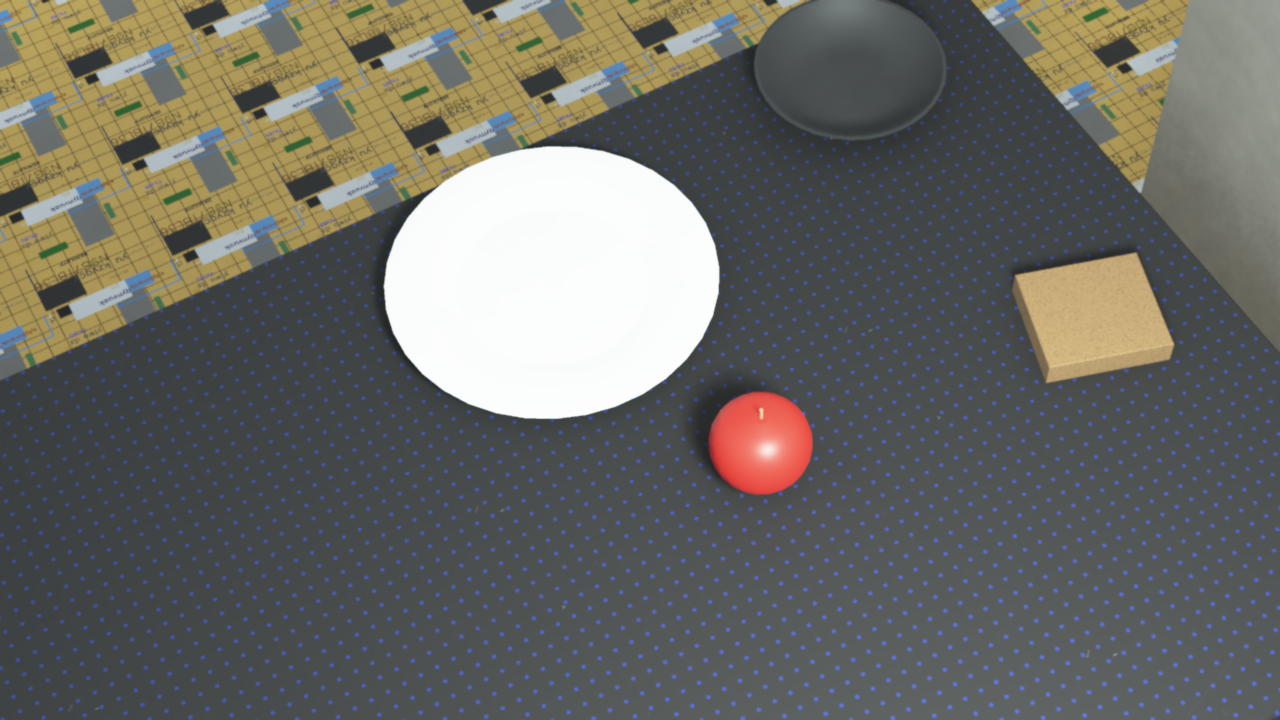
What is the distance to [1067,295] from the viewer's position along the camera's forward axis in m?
1.696

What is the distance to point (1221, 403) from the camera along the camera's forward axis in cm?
166.4

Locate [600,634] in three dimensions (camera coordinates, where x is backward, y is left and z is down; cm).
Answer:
(-157.4, 2.7, 19.0)

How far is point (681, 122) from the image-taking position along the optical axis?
71.95 inches

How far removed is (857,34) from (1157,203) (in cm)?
67.8

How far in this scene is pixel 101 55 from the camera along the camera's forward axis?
296.7cm

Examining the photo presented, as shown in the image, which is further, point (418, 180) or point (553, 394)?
point (418, 180)

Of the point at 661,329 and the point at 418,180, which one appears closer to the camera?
the point at 661,329

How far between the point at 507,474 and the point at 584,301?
0.522ft

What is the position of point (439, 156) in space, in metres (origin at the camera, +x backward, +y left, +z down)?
(-2.857, 0.252, -0.256)

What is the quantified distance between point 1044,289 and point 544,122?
1.281 metres

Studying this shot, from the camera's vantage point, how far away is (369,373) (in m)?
1.701

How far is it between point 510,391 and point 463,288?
0.353 ft

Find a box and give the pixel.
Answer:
(1092, 317)

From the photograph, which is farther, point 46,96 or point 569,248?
point 46,96

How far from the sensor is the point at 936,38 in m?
1.833

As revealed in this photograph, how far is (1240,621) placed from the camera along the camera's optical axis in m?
1.566

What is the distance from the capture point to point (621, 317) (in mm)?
1718
